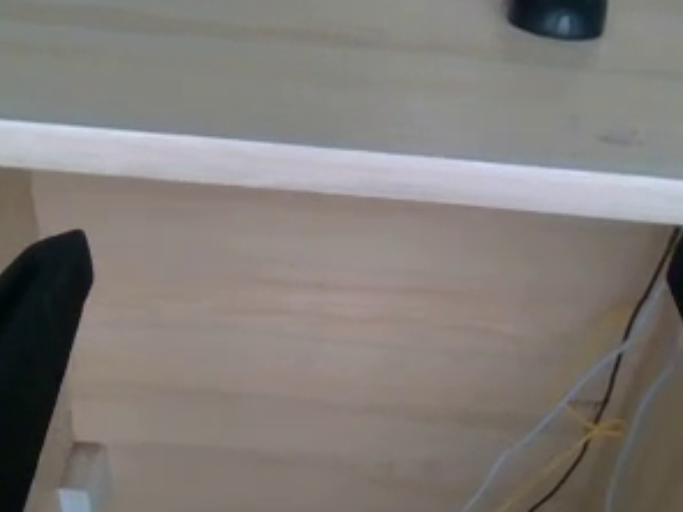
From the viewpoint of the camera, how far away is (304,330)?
0.884m

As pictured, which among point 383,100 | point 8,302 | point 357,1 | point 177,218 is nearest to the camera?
point 8,302

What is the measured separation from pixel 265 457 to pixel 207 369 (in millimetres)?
179

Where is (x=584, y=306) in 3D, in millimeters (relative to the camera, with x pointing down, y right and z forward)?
(59, 275, 857)

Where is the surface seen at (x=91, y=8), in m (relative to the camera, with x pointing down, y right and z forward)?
(-0.118, -0.120, 0.355)

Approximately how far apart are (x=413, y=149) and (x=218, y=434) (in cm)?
80.6

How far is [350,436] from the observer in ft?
3.250

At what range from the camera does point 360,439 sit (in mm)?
993

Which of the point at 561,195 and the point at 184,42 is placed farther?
the point at 184,42

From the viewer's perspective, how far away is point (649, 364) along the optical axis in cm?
85.9

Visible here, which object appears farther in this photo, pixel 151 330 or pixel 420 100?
pixel 151 330

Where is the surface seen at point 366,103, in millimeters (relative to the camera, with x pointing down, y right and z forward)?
(-59, 9, 295)

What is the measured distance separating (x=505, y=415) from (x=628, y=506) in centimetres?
18.0

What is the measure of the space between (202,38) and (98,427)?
77.9 centimetres

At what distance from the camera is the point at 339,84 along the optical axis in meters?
0.307

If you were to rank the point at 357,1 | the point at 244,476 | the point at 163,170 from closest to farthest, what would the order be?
1. the point at 163,170
2. the point at 357,1
3. the point at 244,476

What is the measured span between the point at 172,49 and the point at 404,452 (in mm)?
789

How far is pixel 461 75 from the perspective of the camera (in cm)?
32.8

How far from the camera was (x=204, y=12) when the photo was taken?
364mm

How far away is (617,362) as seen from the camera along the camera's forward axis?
2.895 ft

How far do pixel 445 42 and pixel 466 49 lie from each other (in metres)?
0.011

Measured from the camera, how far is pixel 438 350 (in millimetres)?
901
